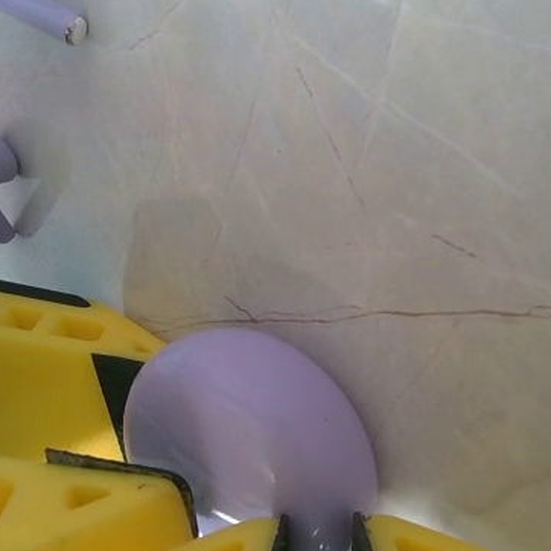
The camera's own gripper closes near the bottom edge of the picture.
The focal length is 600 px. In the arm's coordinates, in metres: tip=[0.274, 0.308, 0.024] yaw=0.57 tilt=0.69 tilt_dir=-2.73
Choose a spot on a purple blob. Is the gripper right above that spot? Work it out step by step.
Purple blob: pixel (232, 410)
Going straight down, the gripper lands at: (323, 543)
Error right in the image: about -0.016 m
Error up in the image: about 0.020 m
Image right, in the arm's axes = (cos(yaw), sin(yaw)) = (cos(0.57), sin(0.57)) = (0.842, 0.540)
Image up, in the arm's axes = (-sin(yaw), cos(yaw)) = (-0.540, 0.842)
Move = error right * image right + error up * image up = -0.016 * (0.842, 0.540) + 0.020 * (-0.540, 0.842) = (-0.024, 0.008) m
Goal = tip + move = (0.274, 0.308) + (-0.024, 0.008) = (0.250, 0.316) m
Length of the move = sqrt((-0.024)^2 + 0.008^2) = 0.025 m
Lined up (within 0.02 m)? 0.025 >= 0.02, so no
